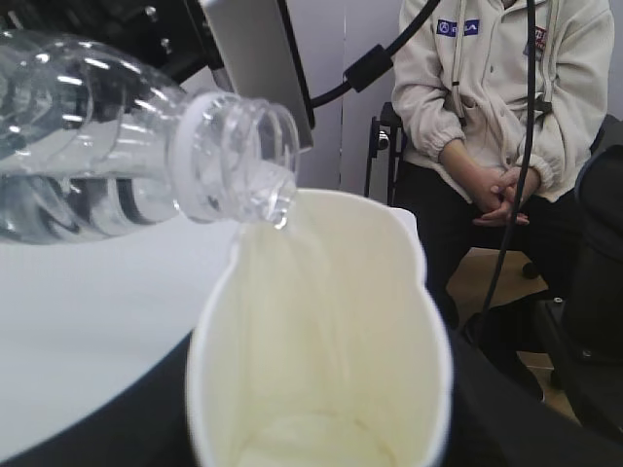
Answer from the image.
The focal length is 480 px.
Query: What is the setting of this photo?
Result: It is an indoor room with a white tabletop in the foreground and a chair beyond it.
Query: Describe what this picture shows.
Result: A clear bottle is tilted with its open mouth at a pale cup-like object in front of a white tabletop, while a person in a cream hooded jacket sits in the background with their hands together.
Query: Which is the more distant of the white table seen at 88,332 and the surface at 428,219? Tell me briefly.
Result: It would be the surface at 428,219.
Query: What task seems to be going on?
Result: Something seems to be getting poured from a clear bottle.
